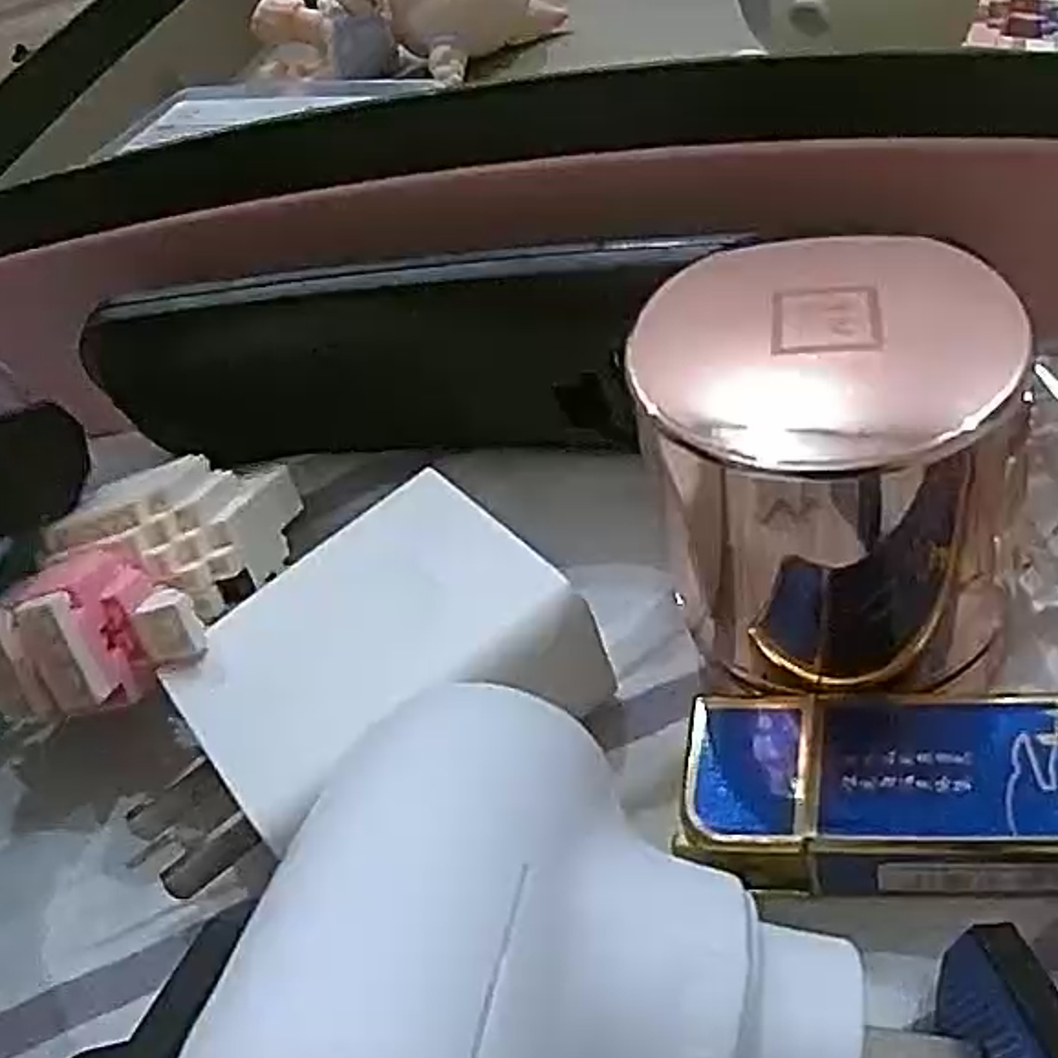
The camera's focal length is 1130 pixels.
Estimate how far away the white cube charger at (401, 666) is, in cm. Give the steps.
Physical size ≈ 4.8 cm
Opposite edges: (231, 788), (549, 562)
Apparent size = sqrt((549 - 231)^2 + (788 - 562)^2) = 390 px
Distance = focal length * physical size / apparent size = 1130 * 4.8 / 390 = 13.9 cm
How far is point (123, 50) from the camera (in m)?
0.266
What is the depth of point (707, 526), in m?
0.121
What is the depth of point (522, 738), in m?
0.096
